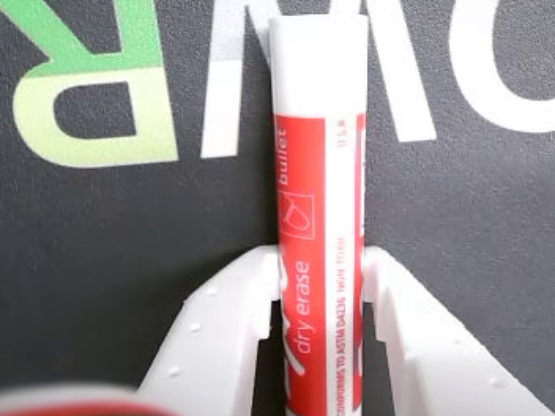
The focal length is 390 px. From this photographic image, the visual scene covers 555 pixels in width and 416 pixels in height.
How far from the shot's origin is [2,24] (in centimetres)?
8.7

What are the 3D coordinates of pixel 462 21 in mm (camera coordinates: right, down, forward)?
(41, -41, 78)

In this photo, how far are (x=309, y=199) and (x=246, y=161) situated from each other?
0.019m

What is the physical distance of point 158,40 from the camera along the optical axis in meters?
0.085

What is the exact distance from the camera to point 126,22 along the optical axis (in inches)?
3.33

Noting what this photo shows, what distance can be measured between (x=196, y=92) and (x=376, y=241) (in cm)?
5.5

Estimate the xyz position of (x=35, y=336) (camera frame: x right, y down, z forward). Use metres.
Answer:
(-0.061, 0.032, 0.110)

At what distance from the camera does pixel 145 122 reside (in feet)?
0.298

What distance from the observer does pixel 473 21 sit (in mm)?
77

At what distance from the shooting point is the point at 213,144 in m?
0.091

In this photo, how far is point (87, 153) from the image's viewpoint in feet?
0.309

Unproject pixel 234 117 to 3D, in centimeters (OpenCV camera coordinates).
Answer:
(-1.0, -2.1, 8.9)

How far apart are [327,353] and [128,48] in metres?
0.083

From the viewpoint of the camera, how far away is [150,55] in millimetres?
86

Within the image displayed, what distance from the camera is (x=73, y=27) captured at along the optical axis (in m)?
0.086

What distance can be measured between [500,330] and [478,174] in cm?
4.2
